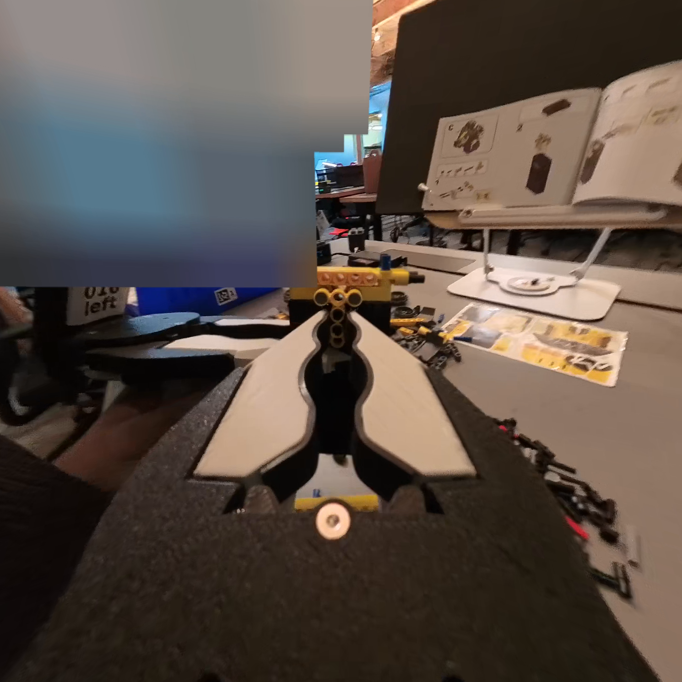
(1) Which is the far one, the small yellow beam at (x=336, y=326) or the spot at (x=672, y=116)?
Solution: I'd go with the spot at (x=672, y=116).
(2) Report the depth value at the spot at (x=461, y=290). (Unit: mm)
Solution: Roughly 515 mm.
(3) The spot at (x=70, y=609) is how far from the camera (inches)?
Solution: 1.8 in.
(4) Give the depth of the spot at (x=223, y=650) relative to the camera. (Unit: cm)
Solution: Depth: 3.9 cm.
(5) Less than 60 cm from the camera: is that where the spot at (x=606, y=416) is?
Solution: yes
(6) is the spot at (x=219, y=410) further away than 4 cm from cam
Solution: yes
